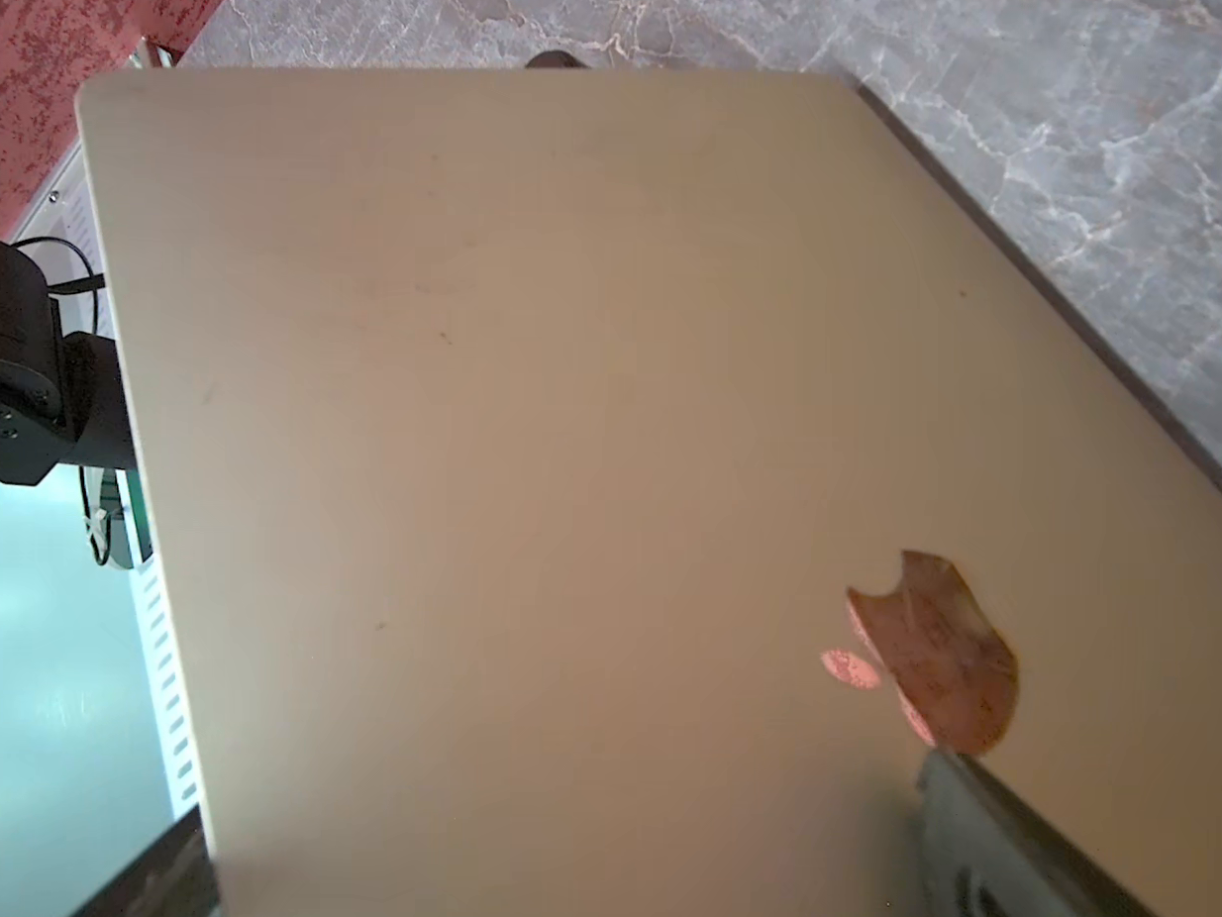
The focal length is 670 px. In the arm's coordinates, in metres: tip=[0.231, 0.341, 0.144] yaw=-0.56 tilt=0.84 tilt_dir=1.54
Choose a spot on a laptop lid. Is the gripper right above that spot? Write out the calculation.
Laptop lid: at (581, 453)
Where the gripper would land: (807, 688)
Gap right in the image ≈ -0.006 m
Gap up in the image ≈ 0.048 m
Image right, in the arm's axes = (cos(yaw), sin(yaw)) = (cos(-0.56), sin(-0.56)) = (0.847, -0.531)
Image up, in the arm's axes = (-sin(yaw), cos(yaw)) = (0.531, 0.847)
Move = gap right × image right + gap up × image up = -0.006 × (0.847, -0.531) + 0.048 × (0.531, 0.847) = (0.020, 0.044) m
New position = tip + move = (0.231, 0.341) + (0.020, 0.044) = (0.251, 0.385) m
Distance to move = √(0.020² + 0.044²) = 0.048 m
Lined up (within 0.02 m)? 0.048 ≥ 0.02, so no
